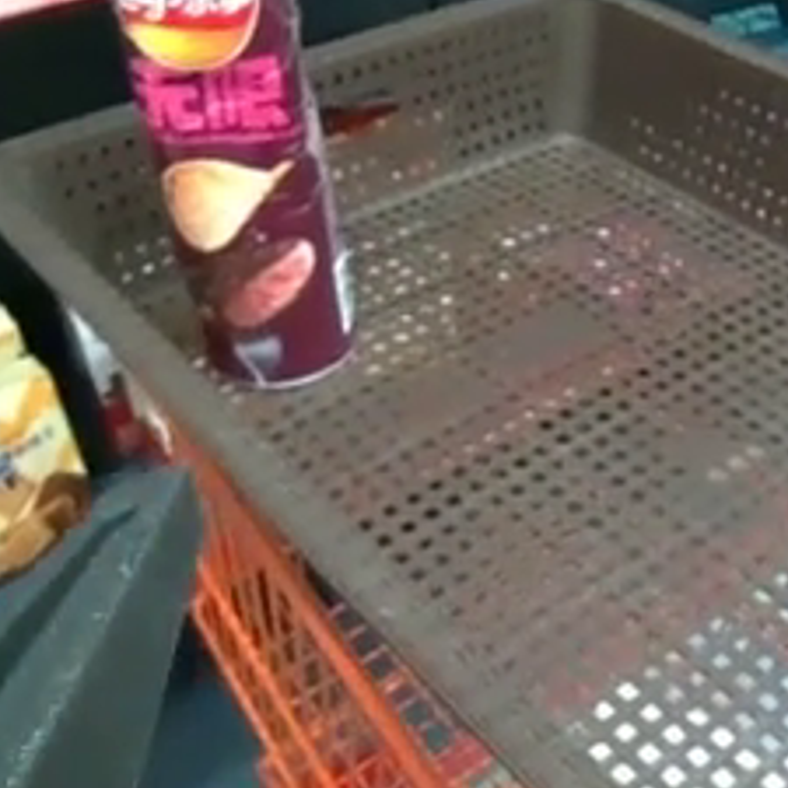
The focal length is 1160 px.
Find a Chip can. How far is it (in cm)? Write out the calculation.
Location: (232, 155)
Edges: (156, 155), (322, 129)
Size in the image = √((322 − 156)² + (155 − 129)²) = 168 px
Actual size ≈ 5.9 cm
Distance = focal length × actual size ÷ size in the image = 1160 × 5.9 ÷ 168 = 40.7 cm
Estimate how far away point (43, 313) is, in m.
0.82
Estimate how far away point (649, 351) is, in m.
0.50
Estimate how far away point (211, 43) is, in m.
0.37
